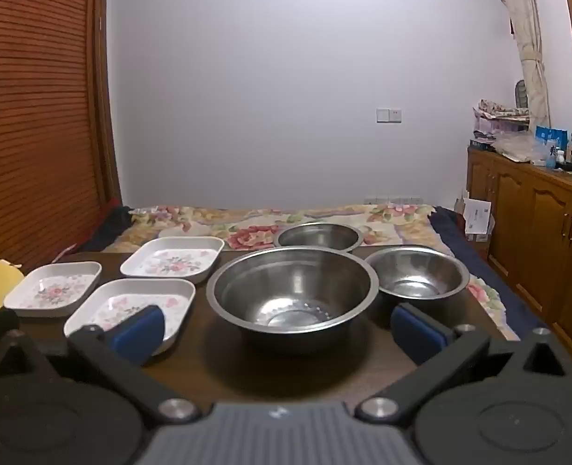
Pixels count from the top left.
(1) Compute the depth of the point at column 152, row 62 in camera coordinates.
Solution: about 198.6 centimeters
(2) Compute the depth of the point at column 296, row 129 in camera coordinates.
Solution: about 209.1 centimeters
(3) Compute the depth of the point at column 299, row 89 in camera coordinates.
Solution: about 200.2 centimeters
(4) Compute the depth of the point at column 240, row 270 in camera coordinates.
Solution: about 37.7 centimeters
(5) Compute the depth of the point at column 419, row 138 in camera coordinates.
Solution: about 204.5 centimeters
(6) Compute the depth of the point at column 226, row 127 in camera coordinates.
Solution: about 210.9 centimeters
